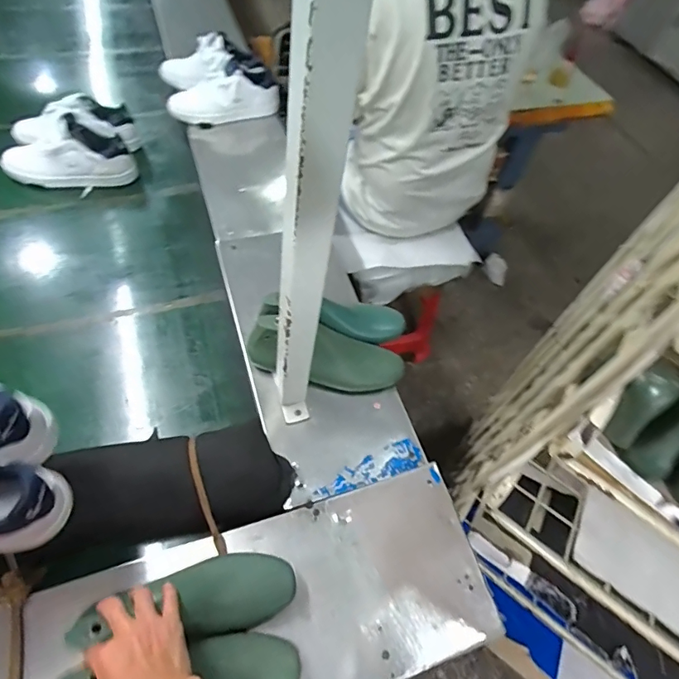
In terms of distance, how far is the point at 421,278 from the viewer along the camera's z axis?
1264 mm

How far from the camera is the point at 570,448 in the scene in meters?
0.493

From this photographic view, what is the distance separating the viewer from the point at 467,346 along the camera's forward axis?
1.736 m

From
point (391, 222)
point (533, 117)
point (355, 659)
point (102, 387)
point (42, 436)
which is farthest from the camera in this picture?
point (533, 117)

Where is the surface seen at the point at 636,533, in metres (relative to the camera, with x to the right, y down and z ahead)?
(0.508, 0.332, 0.788)

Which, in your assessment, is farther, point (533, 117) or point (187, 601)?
point (533, 117)

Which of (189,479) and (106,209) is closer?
(189,479)

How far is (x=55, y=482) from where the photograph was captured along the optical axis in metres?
0.502

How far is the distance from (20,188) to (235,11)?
1.453m

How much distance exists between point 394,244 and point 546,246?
1.063m

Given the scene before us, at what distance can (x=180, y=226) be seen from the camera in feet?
3.206

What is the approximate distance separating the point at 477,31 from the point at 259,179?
58.4cm

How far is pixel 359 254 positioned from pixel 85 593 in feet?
3.038

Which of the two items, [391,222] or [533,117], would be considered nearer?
[391,222]

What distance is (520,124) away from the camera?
1.427 meters

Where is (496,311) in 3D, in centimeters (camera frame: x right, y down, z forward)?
(62.0, -11.0, 181.9)

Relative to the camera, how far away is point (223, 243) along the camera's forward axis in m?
0.930

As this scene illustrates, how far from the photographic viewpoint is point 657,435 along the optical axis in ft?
1.739

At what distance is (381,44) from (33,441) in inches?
33.57

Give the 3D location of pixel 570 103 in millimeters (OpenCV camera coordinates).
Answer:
(732, -751, 1463)

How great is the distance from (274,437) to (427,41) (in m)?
0.753

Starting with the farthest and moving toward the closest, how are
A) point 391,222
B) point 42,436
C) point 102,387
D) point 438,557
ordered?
1. point 391,222
2. point 102,387
3. point 438,557
4. point 42,436

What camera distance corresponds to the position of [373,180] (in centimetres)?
109.2
